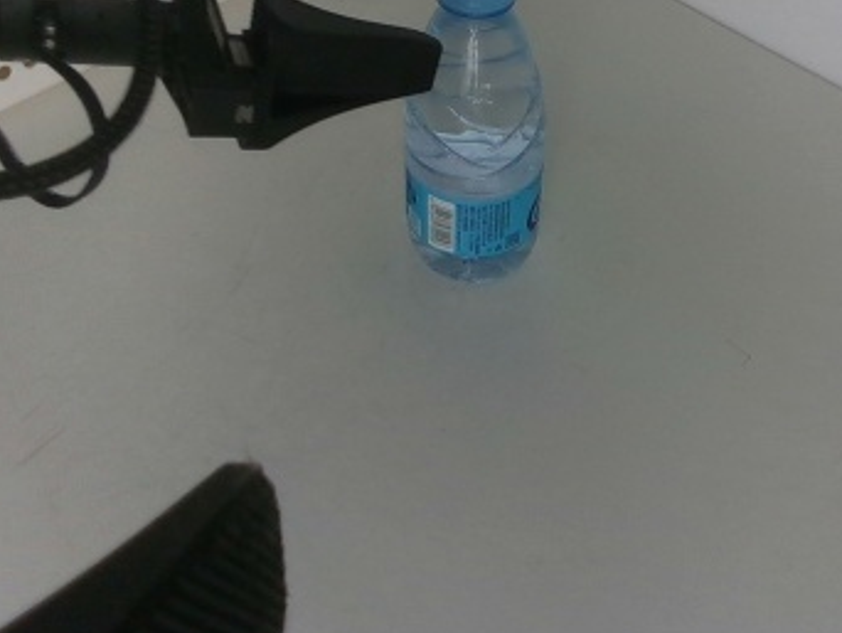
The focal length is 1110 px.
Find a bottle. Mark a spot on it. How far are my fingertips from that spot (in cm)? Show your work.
Where the fingertips would meet: pixel (606, 536), depth ≈ 11.9 cm
Bottle: pixel (476, 121), depth ≈ 48.1 cm
Forward = object depth − fingertip depth = 48.1 − 11.9 = 36.2 cm
Right of the fingertips ≈ -3.6 cm
Down from the fingertips ≈ -8.2 cm
Straight-line distance = √(forward² + right² + down²) = √(36.2² + (-3.6)² + (-8.2)²) = 37.3 cm
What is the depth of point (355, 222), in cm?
57.3
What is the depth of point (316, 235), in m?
0.57
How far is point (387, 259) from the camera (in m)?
0.56
